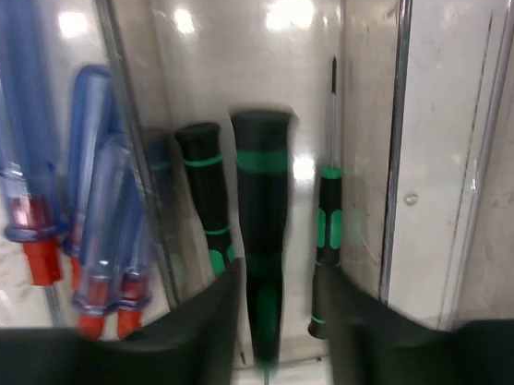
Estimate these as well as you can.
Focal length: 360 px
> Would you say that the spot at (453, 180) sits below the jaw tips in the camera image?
No.
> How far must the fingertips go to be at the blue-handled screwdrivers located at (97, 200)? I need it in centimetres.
It's 7.7 cm.
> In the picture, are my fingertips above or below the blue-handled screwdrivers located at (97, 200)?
In the picture, the fingertips are below the blue-handled screwdrivers located at (97, 200).
